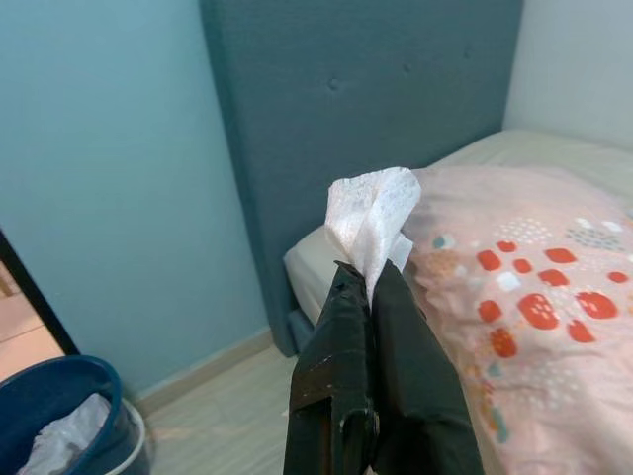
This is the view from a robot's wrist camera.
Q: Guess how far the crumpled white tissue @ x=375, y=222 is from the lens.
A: 97 mm
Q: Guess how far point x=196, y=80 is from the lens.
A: 725 mm
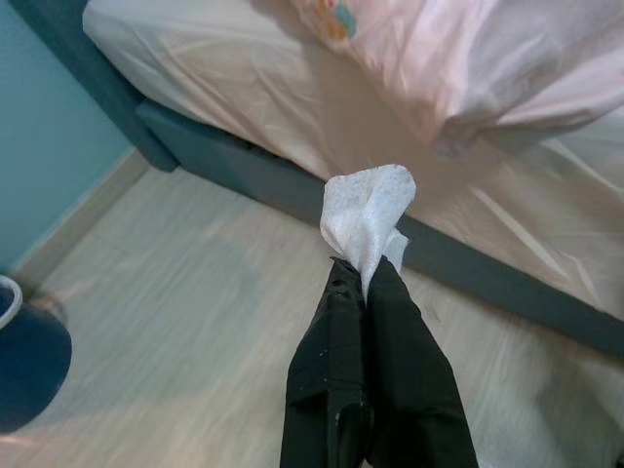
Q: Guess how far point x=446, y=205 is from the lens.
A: 445 mm
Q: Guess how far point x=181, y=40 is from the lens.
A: 506 mm
